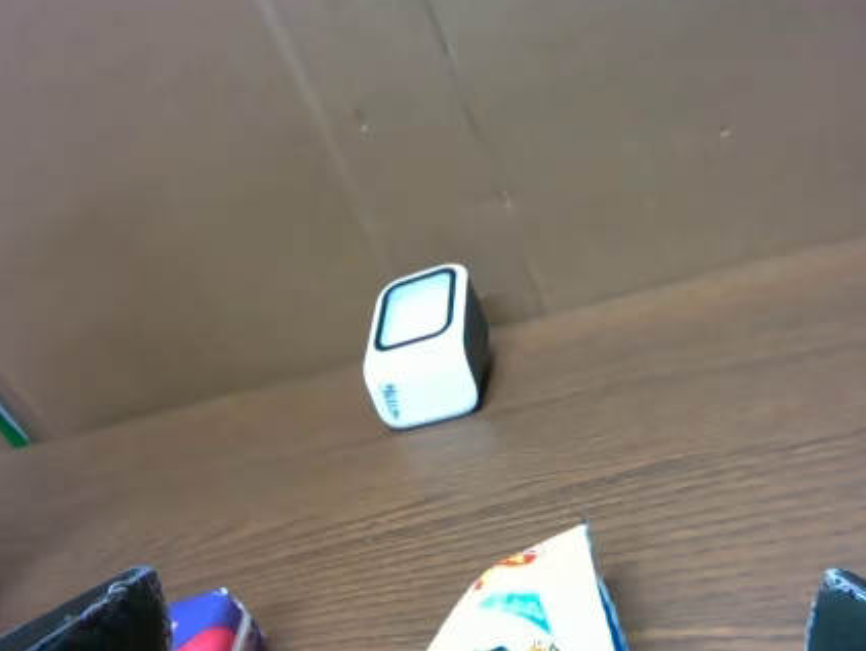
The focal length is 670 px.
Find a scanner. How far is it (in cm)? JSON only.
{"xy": [425, 346], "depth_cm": 52.8}
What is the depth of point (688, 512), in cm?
35.4
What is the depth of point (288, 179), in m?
0.657
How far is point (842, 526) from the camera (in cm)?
30.8
